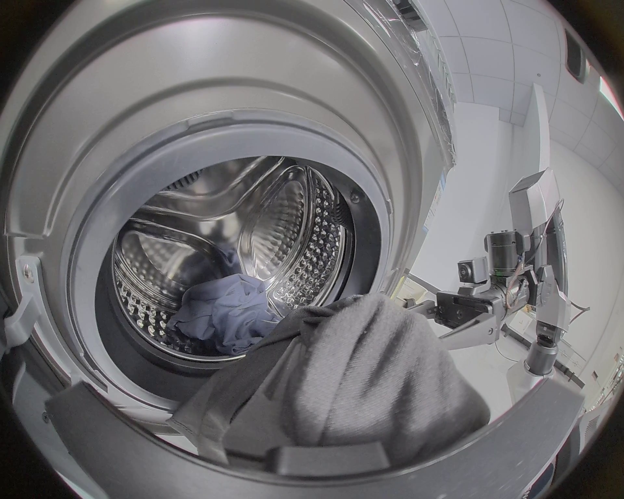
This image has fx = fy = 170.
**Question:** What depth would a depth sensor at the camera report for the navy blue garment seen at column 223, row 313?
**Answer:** 30 cm

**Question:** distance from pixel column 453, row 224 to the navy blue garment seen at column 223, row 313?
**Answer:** 252 cm

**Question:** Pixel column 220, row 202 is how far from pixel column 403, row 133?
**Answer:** 33 cm

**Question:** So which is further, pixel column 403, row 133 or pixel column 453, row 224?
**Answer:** pixel column 453, row 224

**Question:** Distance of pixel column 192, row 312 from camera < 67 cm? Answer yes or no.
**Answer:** yes

